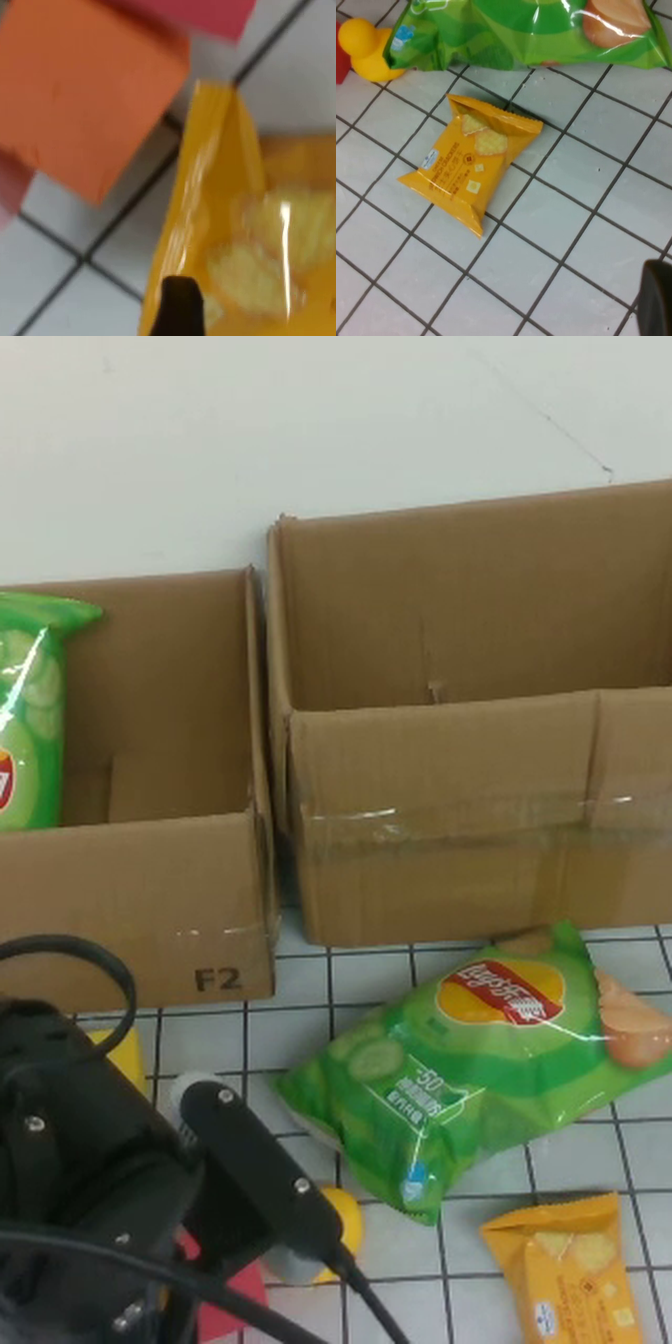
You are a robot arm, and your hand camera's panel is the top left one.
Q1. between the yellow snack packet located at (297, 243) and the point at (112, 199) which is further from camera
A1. The point at (112, 199)

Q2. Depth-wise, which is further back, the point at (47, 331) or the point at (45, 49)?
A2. The point at (47, 331)

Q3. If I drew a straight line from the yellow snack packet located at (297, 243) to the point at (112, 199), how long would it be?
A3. 0.06 m

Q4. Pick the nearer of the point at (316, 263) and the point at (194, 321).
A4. The point at (194, 321)

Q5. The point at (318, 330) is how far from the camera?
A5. 0.15 m

